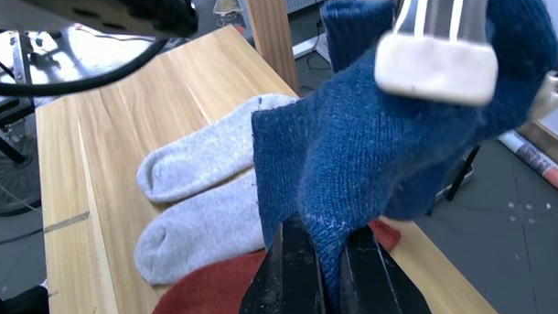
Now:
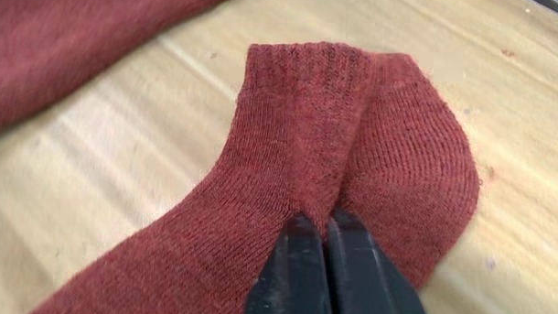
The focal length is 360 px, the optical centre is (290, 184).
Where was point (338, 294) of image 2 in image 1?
on the gripper
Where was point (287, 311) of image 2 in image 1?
on the gripper
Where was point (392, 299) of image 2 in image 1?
on the gripper
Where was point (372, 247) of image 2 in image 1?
on the gripper
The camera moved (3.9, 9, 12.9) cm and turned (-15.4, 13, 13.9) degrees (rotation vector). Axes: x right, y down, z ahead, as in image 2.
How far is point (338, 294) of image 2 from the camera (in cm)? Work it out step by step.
Match in image 1: it moves with the camera, so can't triangulate
Depth by eye ≈ 6.7 cm
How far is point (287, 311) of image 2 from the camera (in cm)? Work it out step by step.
Match in image 1: it moves with the camera, so can't triangulate
Depth by eye ≈ 6.2 cm
